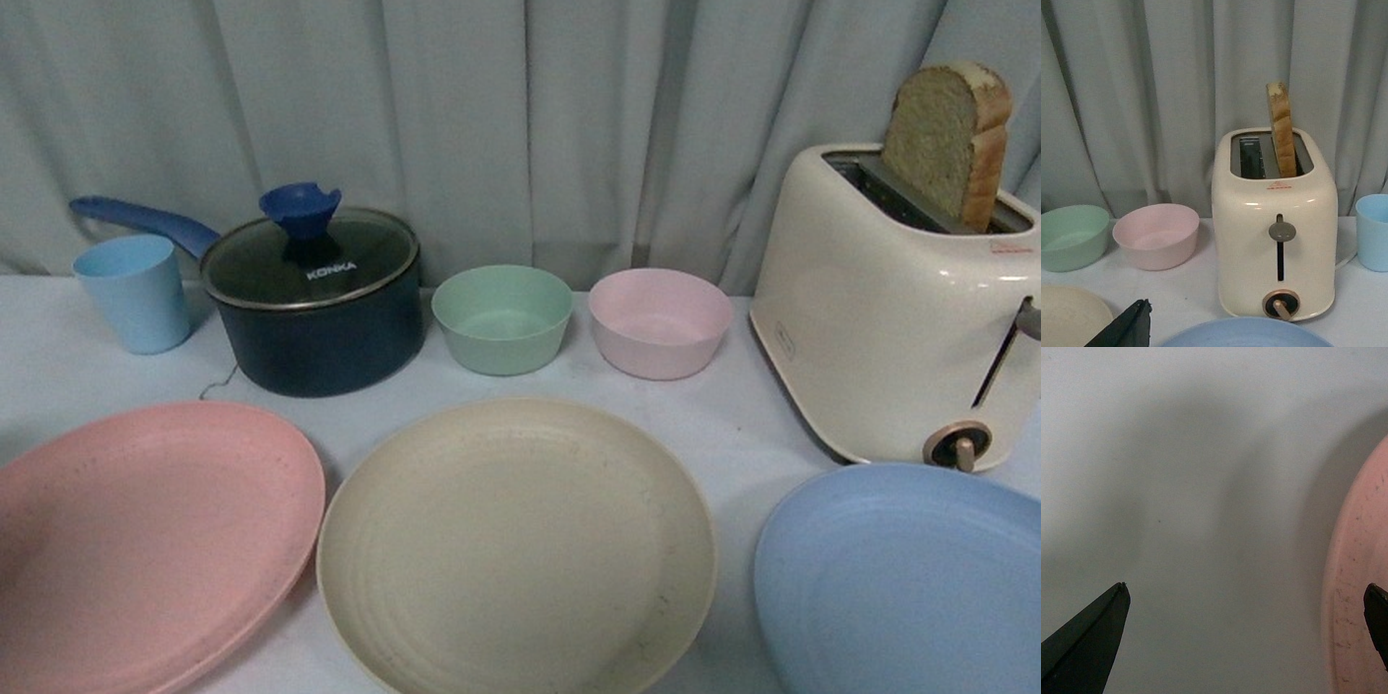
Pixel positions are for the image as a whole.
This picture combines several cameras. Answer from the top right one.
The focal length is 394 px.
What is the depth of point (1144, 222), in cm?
57.8
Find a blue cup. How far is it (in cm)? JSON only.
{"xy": [1386, 230], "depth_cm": 47.2}
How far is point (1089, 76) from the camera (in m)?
0.511
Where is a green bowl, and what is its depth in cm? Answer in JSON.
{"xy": [1063, 237], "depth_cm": 58.0}
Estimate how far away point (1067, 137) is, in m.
0.547
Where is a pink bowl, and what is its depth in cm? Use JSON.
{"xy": [1155, 235], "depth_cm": 58.6}
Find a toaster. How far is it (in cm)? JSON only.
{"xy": [1244, 220], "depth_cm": 36.6}
